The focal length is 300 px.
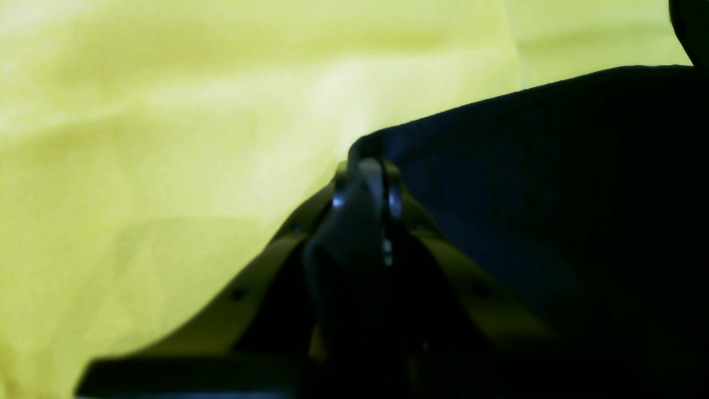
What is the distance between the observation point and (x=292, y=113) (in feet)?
0.428

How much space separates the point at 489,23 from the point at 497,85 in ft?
0.107

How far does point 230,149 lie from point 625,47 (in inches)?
9.66

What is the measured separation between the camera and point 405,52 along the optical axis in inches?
5.75

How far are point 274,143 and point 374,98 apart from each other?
0.167ft

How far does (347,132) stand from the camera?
13.7cm

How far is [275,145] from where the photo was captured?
0.420 feet

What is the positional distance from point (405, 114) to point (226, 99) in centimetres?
8.0

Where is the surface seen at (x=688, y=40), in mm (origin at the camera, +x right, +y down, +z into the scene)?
(227, -112, 202)

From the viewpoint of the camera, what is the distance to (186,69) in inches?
4.57

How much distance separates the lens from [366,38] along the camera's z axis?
0.138 metres

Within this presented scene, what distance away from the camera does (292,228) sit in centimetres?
9.3

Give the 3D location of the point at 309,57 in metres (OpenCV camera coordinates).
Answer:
(-0.022, -0.063, 0.131)

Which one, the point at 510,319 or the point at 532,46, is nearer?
the point at 510,319

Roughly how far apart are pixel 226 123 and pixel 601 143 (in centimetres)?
19.4

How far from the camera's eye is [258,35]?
0.122 m

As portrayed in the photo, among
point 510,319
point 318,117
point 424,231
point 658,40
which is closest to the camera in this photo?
point 510,319

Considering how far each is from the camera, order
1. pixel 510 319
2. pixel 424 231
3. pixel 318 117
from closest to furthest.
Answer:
pixel 510 319 → pixel 424 231 → pixel 318 117

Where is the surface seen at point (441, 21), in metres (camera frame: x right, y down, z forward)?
(0.040, -0.090, 0.149)

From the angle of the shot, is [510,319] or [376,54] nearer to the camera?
[510,319]

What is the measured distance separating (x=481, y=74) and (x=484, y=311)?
5.44 inches

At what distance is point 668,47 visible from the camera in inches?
7.89

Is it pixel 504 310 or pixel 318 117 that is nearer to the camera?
pixel 504 310
